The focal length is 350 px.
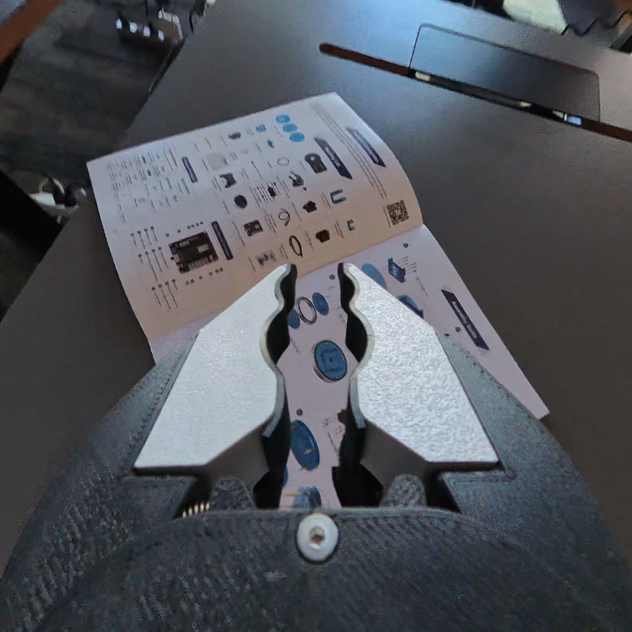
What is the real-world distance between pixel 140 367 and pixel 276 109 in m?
0.311

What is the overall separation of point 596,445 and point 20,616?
0.384m

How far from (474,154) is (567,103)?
17.3cm

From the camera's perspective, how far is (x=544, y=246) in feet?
1.171

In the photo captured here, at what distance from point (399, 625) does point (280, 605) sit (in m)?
0.015

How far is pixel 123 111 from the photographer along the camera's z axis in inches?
51.58

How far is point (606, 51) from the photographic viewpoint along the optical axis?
0.470 m

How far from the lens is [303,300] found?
31.7 centimetres

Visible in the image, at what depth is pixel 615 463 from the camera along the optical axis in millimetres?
298

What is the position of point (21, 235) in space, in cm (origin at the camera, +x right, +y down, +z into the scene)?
(-60.0, -16.9, 71.0)

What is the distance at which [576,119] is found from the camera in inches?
16.77

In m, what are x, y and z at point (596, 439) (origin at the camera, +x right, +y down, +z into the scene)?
(0.244, 0.106, 0.302)

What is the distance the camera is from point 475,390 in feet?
0.258

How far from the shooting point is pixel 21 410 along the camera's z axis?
275 mm

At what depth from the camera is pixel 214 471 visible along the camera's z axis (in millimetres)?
66

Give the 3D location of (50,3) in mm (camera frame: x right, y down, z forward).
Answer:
(-427, -507, 538)

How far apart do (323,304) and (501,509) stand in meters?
0.265
